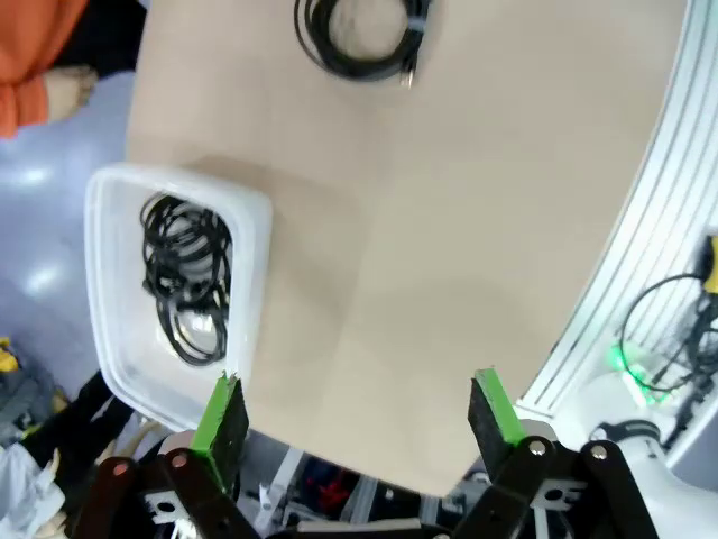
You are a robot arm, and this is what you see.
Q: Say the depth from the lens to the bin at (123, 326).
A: Somewhere near 49.8 centimeters.
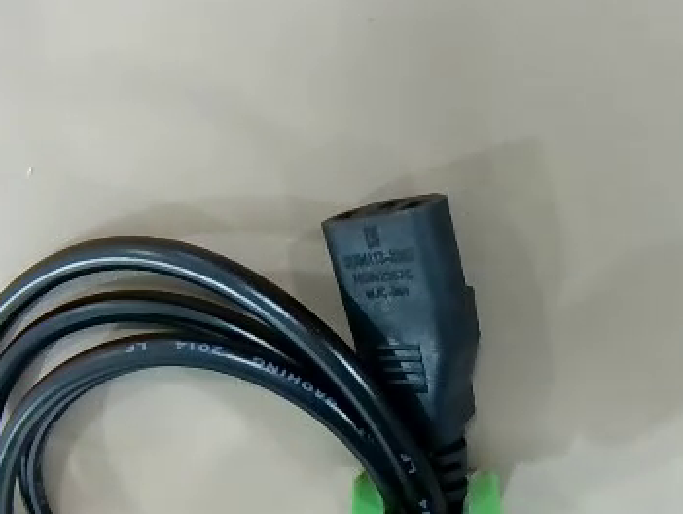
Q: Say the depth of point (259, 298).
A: Somewhere near 12.9 centimeters.
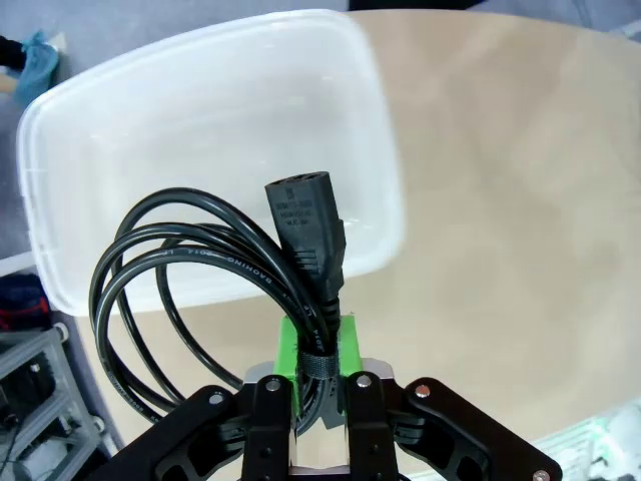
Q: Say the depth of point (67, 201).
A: Somewhere near 31.0 centimeters.
